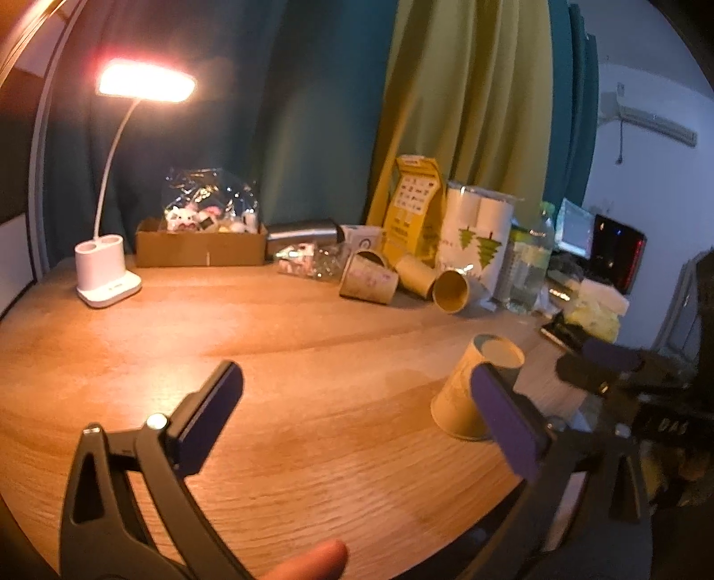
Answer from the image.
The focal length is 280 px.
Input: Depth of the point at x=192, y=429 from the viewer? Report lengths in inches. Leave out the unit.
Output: 2.6
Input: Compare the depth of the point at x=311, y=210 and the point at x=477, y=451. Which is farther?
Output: point at x=311, y=210
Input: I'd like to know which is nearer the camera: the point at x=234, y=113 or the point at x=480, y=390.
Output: point at x=480, y=390
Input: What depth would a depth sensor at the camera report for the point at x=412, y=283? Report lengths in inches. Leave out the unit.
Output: 19.3
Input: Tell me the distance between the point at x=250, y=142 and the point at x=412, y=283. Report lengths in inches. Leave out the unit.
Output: 17.7
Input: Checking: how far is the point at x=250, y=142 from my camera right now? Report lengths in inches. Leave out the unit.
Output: 19.5
